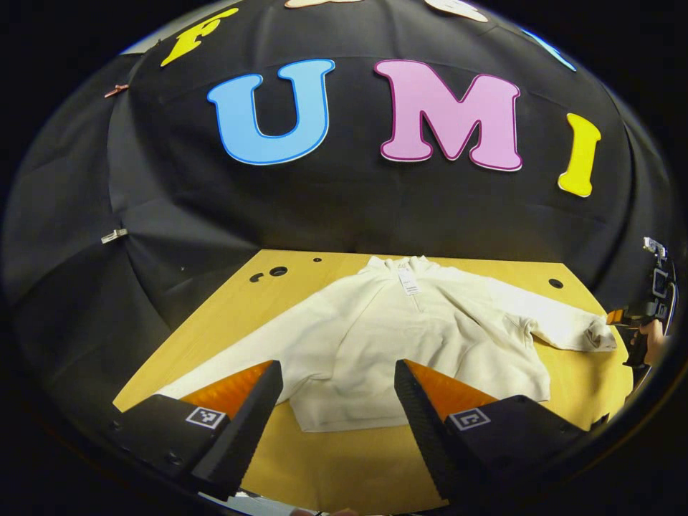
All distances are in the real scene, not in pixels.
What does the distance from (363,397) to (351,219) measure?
0.490m

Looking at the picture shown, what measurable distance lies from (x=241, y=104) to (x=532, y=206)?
0.827 m

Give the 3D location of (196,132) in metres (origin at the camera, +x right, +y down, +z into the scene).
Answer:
(-0.437, -0.429, 0.477)

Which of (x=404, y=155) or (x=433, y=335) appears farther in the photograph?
(x=404, y=155)

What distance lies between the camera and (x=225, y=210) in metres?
0.659

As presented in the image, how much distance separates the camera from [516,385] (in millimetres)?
224

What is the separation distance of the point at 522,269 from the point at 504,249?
0.110 meters

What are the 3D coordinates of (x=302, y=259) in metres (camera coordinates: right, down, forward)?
(-0.127, 0.003, 0.699)

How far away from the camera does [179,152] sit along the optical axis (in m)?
0.524

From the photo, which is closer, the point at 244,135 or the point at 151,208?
the point at 244,135

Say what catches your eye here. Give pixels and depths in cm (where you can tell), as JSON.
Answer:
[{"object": "cream long-sleeved garment", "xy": [406, 336], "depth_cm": 38.7}, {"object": "wooden table", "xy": [342, 459]}]

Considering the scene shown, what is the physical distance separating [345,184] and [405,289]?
32.4cm

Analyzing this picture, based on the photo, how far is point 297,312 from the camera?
473mm

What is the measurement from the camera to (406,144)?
1.445ft

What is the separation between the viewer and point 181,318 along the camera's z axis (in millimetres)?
688

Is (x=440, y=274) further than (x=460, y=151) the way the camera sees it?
Yes

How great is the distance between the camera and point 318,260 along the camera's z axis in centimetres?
68.8

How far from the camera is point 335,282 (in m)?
0.562
